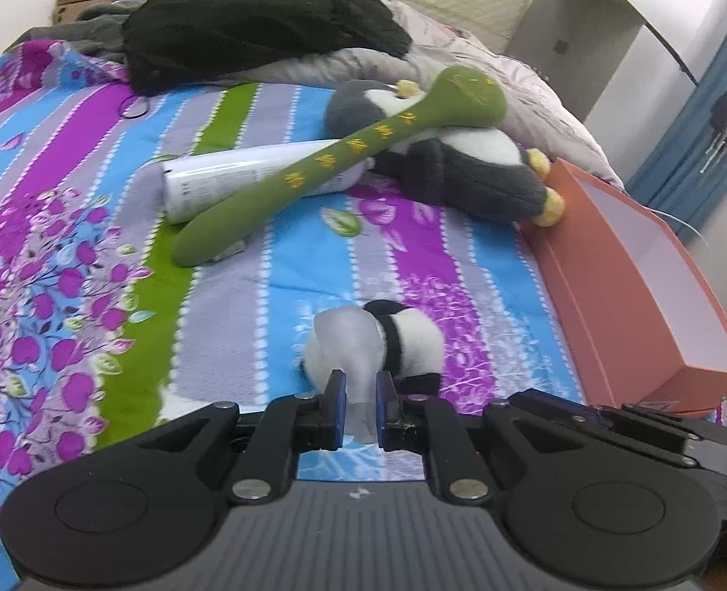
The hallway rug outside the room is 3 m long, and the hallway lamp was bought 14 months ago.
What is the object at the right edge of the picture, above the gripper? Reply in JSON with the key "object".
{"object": "open orange-pink box"}

How long would a straight line from the panda at (411, 341) to the grey penguin plush at (465, 162) be? No need to be exact.
10 inches.

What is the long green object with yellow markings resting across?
The white cylinder

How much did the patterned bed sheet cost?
Can't tell from the photo

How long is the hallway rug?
The hallway rug is 3 m long.

